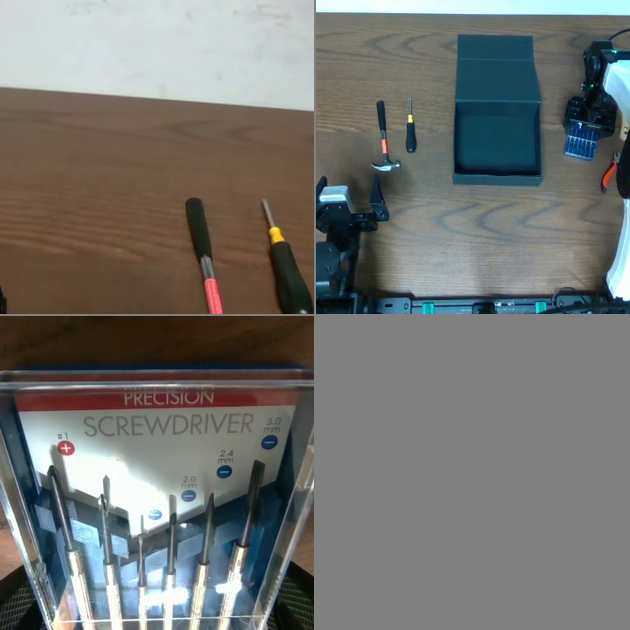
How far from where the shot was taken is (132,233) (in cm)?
35.1

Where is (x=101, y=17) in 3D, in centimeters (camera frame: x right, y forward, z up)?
(-7.9, 56.0, 20.4)

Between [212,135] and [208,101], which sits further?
[208,101]

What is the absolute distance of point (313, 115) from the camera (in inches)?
22.84

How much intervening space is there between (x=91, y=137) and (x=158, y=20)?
0.651ft

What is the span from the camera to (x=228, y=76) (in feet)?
1.89

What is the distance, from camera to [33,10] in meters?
0.57

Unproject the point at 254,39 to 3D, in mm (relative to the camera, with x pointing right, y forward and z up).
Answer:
(145, 543, 173)

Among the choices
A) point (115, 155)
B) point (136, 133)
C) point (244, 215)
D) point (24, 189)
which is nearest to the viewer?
point (244, 215)

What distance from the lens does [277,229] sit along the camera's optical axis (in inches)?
13.25

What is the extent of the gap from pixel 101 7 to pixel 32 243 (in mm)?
363

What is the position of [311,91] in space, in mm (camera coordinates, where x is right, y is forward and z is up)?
(243, 571, 103)

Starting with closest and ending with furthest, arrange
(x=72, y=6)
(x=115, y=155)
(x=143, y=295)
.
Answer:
(x=143, y=295) → (x=115, y=155) → (x=72, y=6)

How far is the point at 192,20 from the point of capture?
542 millimetres

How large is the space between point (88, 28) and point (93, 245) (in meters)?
0.36

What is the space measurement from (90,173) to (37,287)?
0.16 metres

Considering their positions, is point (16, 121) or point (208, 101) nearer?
point (16, 121)

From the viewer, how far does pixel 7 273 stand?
1.022 feet

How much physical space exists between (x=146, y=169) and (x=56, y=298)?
0.19m

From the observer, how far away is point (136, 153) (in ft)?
1.56

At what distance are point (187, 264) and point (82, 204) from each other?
0.13m

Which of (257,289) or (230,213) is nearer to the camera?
(257,289)

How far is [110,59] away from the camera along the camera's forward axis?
0.59m
